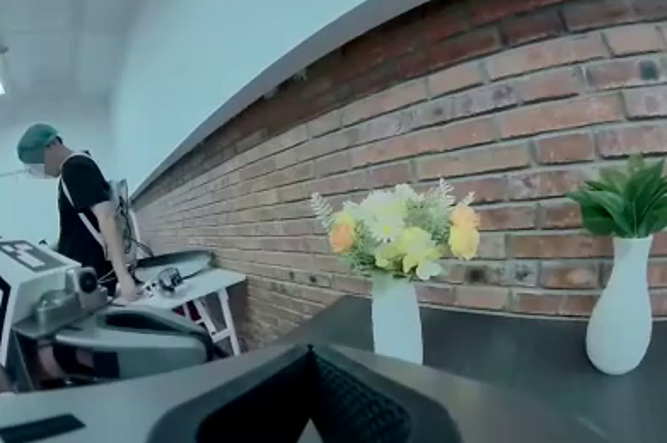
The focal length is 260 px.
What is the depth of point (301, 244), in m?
0.877
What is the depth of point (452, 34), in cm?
42.8
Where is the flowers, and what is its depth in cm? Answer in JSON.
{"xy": [403, 230], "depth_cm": 29.2}
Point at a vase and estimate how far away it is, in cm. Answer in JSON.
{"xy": [396, 321], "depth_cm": 33.5}
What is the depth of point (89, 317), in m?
0.157
